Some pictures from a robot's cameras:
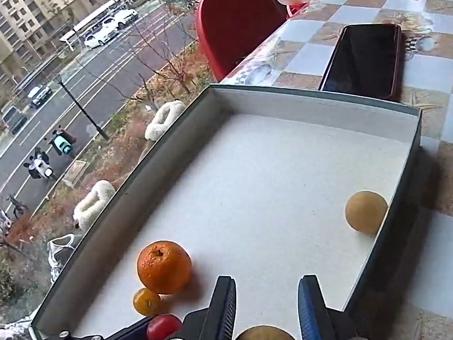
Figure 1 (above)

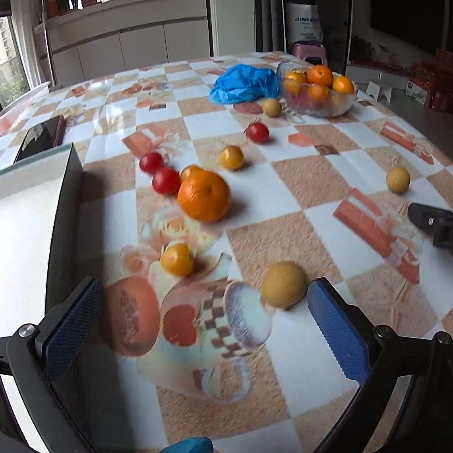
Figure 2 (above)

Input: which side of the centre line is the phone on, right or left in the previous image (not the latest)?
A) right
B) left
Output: A
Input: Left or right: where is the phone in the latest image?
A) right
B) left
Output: B
